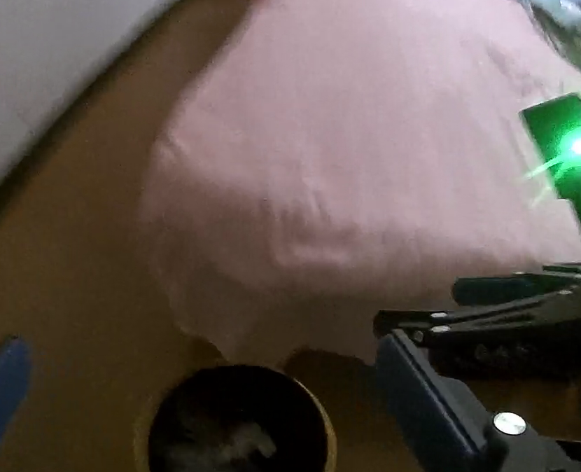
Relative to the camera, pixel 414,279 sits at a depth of 48.8 cm.
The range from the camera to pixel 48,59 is 95.2 cm.
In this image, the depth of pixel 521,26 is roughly 146.9 cm.
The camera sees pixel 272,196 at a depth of 51.2 cm.
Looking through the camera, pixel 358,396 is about 79.6 cm away.
